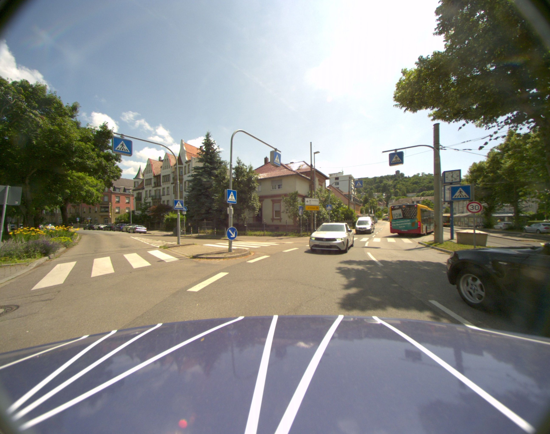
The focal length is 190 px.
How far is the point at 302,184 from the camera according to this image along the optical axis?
84.4ft

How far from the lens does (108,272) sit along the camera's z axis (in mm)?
6433

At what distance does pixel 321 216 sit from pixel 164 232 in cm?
2420

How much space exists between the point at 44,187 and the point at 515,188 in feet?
177

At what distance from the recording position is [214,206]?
26.6 metres

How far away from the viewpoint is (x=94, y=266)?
7.49 meters

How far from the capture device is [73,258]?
9.29 meters

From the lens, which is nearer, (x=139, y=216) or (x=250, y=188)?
(x=250, y=188)

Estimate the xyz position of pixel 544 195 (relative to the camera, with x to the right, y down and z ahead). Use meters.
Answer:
(8.95, -0.80, 6.44)

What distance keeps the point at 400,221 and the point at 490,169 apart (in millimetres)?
25997

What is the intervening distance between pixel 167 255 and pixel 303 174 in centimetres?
2282

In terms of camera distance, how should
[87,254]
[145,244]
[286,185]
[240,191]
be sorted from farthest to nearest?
1. [286,185]
2. [240,191]
3. [145,244]
4. [87,254]

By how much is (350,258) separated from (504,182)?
122 feet

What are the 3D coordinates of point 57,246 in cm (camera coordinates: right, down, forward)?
(-1107, 140, 976)

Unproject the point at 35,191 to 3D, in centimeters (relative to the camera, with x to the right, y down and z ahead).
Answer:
(-1711, -195, 1373)

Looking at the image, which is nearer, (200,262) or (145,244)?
(200,262)

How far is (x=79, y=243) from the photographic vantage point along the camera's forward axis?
53.6 ft

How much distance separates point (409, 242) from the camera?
14685 millimetres

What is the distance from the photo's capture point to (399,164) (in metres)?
12.6

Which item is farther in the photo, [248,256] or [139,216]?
[139,216]

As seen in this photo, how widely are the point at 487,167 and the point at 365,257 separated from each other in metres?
37.3

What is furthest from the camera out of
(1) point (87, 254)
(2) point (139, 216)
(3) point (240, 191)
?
(2) point (139, 216)

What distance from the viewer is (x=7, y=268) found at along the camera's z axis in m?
6.94
